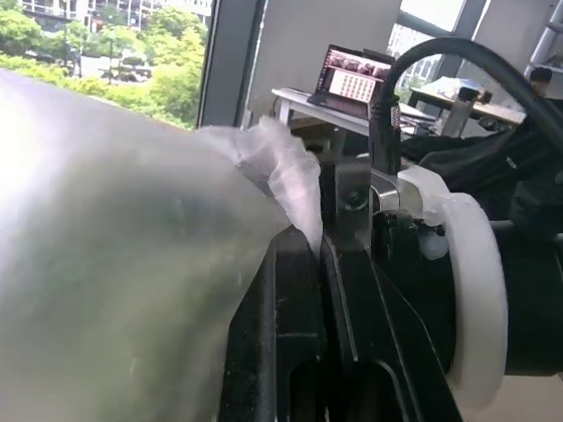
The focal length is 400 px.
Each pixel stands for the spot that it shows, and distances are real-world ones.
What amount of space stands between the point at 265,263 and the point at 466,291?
62 mm

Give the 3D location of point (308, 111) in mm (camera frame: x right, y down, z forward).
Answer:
(66, -251, 1008)

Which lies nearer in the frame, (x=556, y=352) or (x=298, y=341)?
(x=298, y=341)

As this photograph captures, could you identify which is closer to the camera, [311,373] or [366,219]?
[311,373]

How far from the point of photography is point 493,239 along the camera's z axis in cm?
11.2

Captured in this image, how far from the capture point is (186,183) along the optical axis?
0.093m

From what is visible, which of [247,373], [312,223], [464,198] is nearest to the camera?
[247,373]

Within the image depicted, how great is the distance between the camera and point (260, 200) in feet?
0.338

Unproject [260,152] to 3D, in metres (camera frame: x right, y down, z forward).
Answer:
(-0.006, -0.016, 0.110)

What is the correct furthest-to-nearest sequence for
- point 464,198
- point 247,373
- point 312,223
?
1. point 464,198
2. point 312,223
3. point 247,373

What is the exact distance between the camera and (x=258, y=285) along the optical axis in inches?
2.85

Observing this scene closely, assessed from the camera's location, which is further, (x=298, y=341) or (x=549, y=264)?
(x=549, y=264)

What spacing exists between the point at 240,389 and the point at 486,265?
0.080 meters

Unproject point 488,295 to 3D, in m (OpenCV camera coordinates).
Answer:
(0.055, 0.023, 0.106)

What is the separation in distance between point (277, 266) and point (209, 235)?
0.024m

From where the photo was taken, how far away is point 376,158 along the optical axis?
13.7cm

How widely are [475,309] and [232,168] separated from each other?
0.075 metres

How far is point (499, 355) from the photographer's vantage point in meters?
0.108

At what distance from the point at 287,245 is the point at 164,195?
0.030 metres

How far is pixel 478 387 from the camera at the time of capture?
0.111 metres

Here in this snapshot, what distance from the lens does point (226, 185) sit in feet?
0.328

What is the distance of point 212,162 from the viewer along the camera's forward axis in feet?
0.337

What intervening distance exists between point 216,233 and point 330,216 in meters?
0.027
